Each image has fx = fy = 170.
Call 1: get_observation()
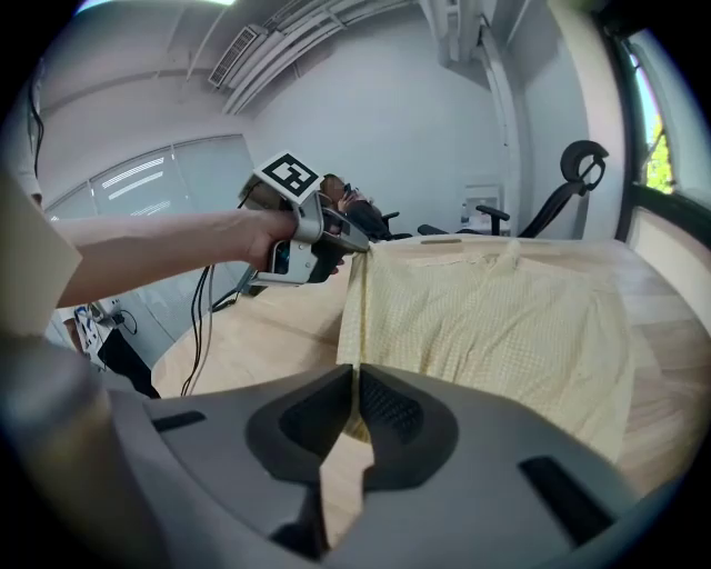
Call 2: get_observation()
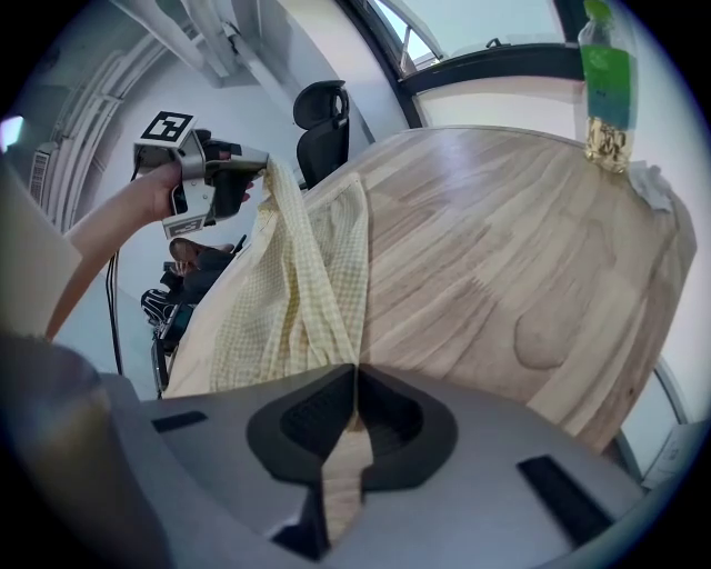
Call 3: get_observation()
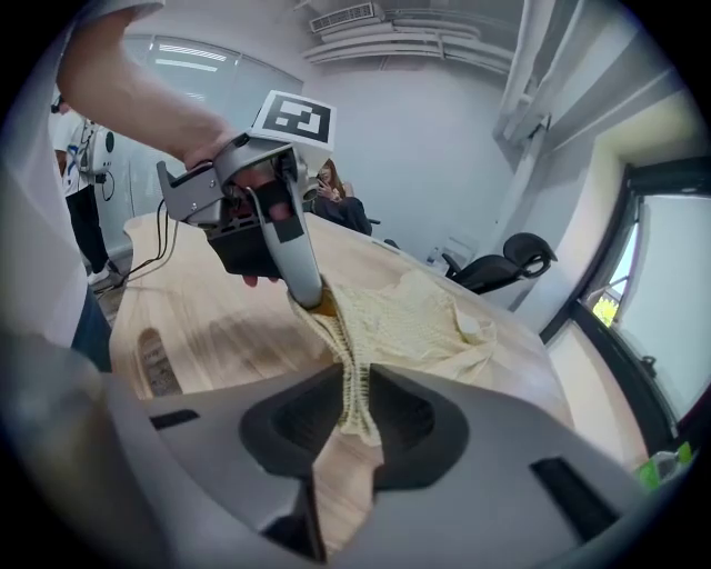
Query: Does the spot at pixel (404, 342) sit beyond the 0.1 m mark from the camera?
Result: yes
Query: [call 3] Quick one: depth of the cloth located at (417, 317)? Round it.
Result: around 0.26 m
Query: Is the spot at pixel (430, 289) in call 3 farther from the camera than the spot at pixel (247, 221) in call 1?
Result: yes
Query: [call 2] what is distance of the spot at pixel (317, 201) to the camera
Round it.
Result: around 0.35 m
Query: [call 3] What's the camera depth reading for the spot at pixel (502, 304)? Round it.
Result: around 0.89 m
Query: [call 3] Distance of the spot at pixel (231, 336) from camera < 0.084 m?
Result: no
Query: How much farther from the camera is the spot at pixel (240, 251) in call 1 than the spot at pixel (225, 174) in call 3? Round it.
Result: 0.07 m
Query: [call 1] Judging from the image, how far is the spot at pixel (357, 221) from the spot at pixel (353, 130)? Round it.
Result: around 1.35 m
